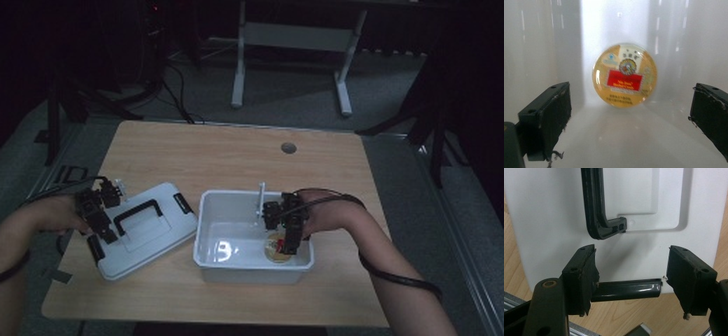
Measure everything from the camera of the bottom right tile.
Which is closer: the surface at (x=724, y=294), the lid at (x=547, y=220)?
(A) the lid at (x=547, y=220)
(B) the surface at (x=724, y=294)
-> B
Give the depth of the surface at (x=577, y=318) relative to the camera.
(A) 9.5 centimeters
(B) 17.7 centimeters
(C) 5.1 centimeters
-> B
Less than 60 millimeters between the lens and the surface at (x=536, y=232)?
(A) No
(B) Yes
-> A
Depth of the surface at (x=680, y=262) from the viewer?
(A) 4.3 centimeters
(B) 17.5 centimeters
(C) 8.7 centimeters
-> C
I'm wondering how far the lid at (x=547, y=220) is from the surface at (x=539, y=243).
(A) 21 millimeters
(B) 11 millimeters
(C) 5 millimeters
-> A
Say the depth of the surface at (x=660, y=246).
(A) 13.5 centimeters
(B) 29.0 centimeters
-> A
